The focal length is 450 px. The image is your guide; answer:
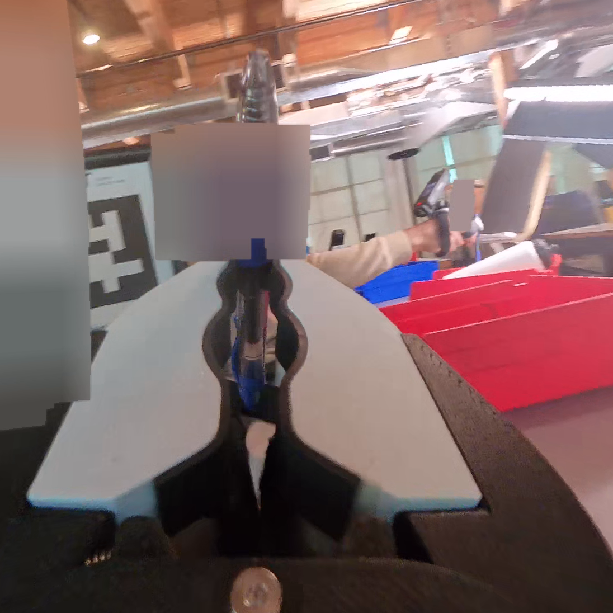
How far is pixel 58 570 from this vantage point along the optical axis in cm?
5.4

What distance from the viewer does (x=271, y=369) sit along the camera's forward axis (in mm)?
164

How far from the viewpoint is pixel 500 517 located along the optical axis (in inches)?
2.67

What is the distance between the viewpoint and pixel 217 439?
75 millimetres

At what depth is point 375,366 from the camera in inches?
3.55

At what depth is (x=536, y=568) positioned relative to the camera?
2.47 inches

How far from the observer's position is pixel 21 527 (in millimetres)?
58
